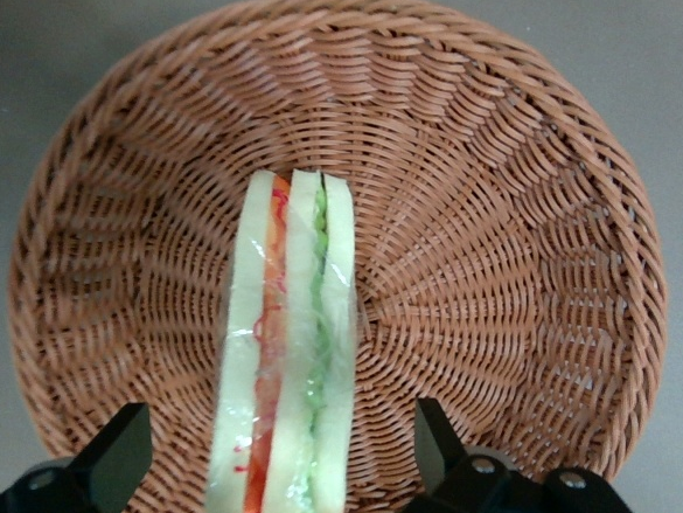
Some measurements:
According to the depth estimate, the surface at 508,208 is 22.9 cm from the camera.
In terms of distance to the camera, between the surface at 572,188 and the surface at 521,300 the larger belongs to the surface at 521,300.
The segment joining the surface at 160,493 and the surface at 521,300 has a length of 21.7 cm.
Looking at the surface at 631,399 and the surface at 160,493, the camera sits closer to the surface at 631,399.
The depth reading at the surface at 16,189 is 24.8 cm.
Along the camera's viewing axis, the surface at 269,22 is 17.9 cm out.
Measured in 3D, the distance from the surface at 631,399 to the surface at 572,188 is 9.7 cm.
